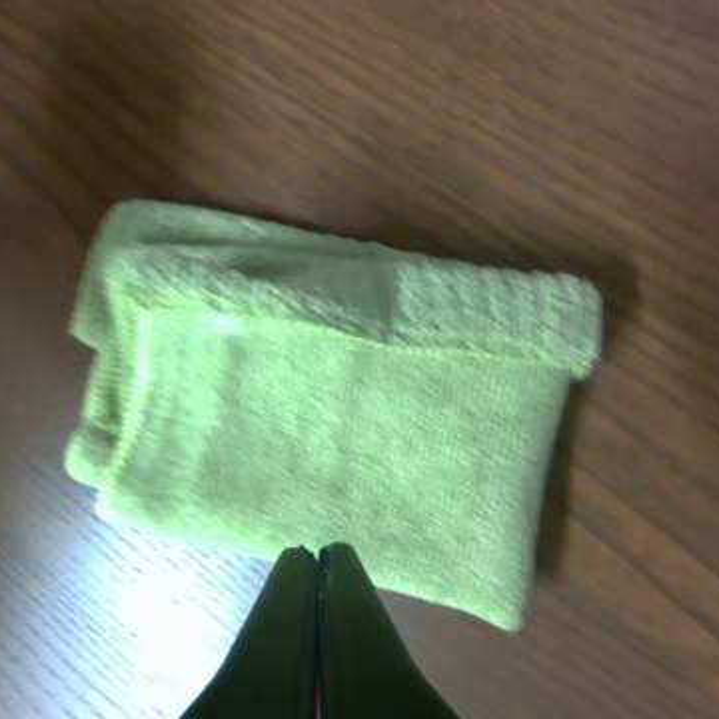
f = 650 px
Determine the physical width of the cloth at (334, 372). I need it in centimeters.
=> 10.8 cm
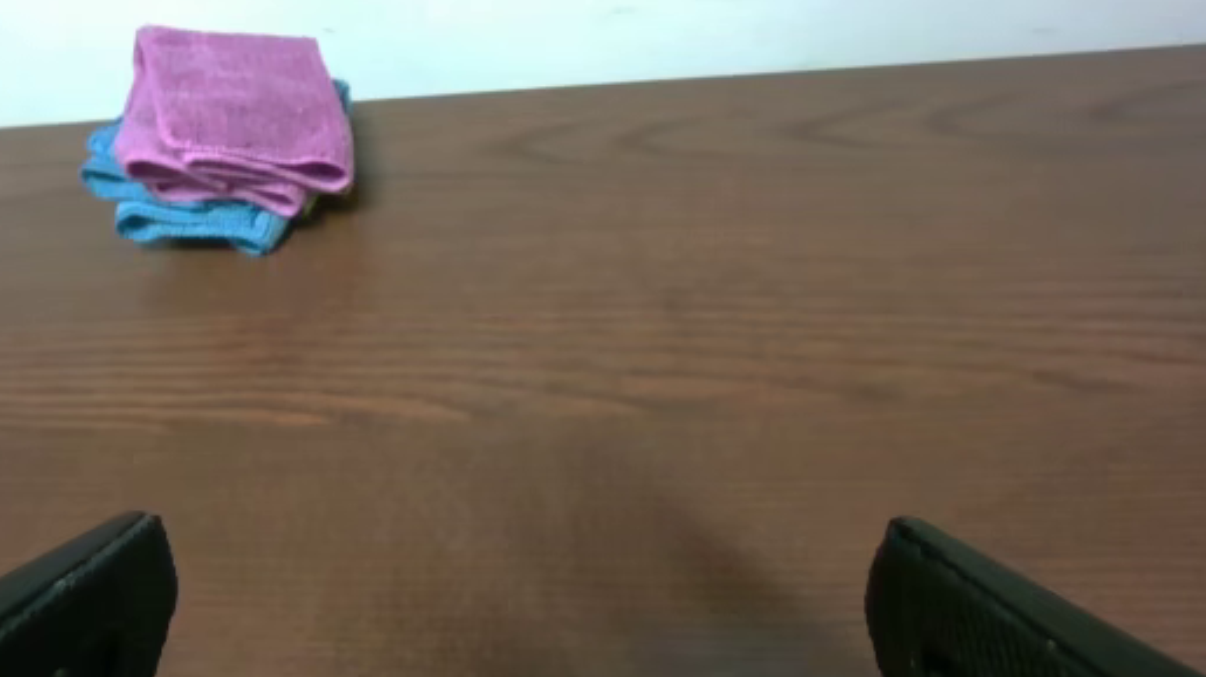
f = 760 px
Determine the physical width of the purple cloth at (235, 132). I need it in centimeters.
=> 12.2 cm
